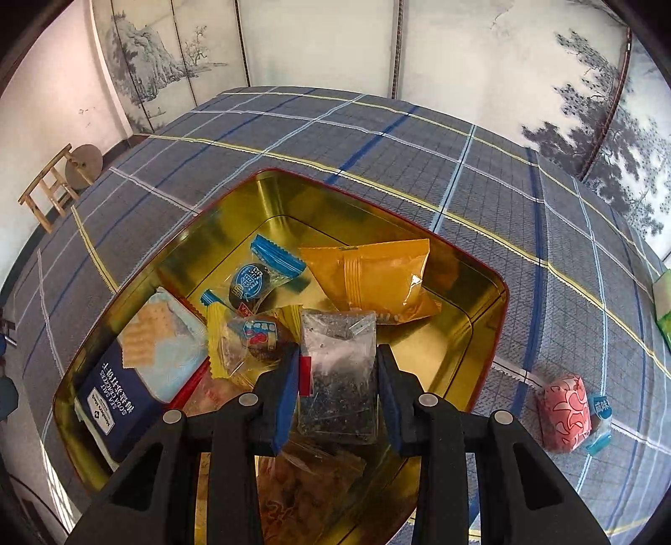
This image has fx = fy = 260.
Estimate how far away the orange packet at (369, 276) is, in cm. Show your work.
Actual size ~ 3.4 cm
Opposite edges: (367, 244), (372, 311)
Apparent size = sqrt((372 - 367)**2 + (311 - 244)**2) = 67 px
Distance = focal length * actual size / apparent size = 260 * 3.4 / 67 = 13.2 cm
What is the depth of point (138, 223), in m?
0.21
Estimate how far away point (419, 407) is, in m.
0.07
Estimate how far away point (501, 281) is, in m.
0.11
